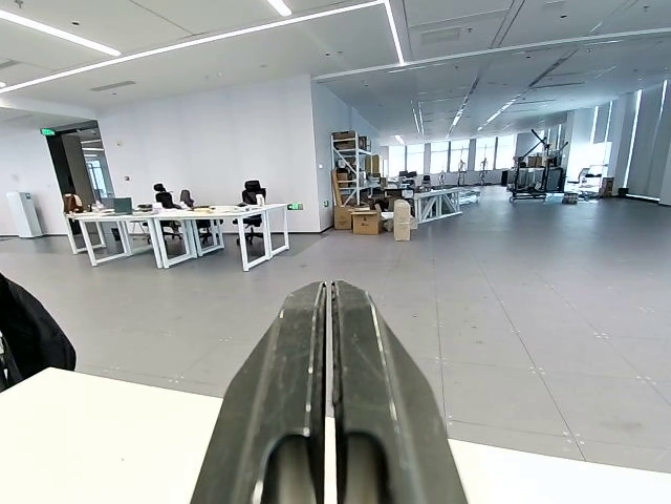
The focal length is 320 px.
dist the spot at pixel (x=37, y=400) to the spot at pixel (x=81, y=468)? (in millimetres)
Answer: 235
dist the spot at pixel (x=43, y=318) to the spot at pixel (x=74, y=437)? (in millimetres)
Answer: 545
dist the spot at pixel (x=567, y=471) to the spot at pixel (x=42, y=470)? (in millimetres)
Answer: 649
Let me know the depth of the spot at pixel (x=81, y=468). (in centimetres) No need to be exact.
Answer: 41
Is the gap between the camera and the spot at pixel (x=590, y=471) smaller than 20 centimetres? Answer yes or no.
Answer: no
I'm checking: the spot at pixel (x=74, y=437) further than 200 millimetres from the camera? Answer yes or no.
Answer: yes
